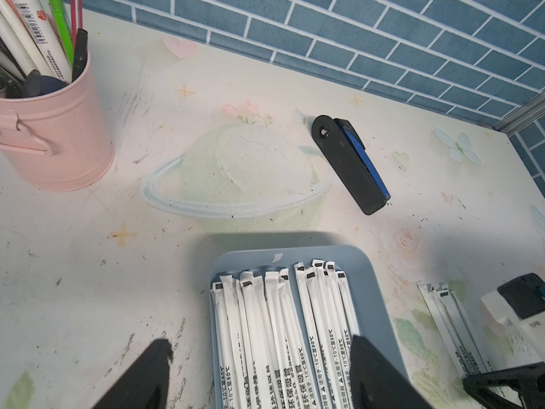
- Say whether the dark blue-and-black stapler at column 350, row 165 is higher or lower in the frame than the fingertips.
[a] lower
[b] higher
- b
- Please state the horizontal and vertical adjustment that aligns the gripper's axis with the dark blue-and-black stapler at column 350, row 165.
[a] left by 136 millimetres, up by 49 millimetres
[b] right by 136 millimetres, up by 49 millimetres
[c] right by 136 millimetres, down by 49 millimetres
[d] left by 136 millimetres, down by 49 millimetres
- c
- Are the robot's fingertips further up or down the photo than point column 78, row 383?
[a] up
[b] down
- a
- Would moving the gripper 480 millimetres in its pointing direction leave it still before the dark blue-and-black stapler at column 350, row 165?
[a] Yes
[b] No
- b
